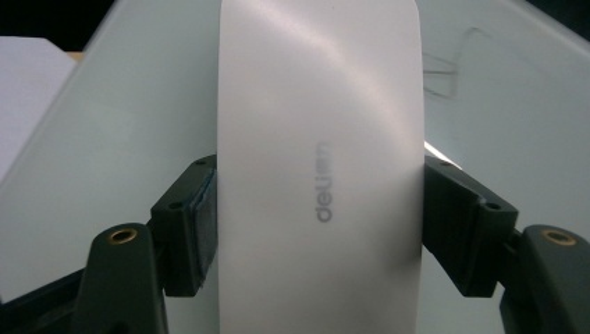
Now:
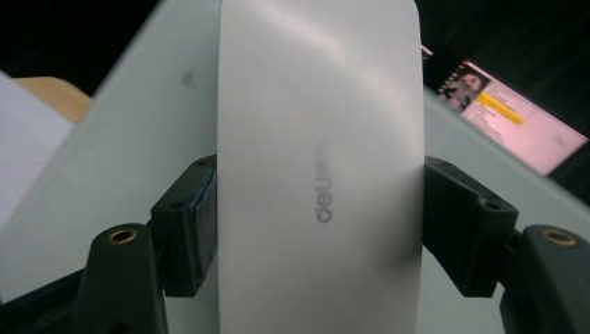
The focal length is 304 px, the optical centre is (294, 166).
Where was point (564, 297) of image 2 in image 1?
on the gripper
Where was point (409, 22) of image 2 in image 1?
moved
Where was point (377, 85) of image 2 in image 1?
moved
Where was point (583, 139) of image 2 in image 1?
out of view
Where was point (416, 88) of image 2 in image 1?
moved
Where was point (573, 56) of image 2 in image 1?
out of view
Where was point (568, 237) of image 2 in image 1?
on the gripper
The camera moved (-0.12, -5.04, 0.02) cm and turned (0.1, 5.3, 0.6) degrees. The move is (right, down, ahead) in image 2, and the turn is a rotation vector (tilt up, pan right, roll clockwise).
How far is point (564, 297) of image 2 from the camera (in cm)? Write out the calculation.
Same point in image 1: it moves with the camera, so can't triangulate
Estimated depth ≈ 4.9 cm
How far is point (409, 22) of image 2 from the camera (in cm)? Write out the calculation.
Same point in image 1: it moved, so can't triangulate
Estimated depth ≈ 9.2 cm
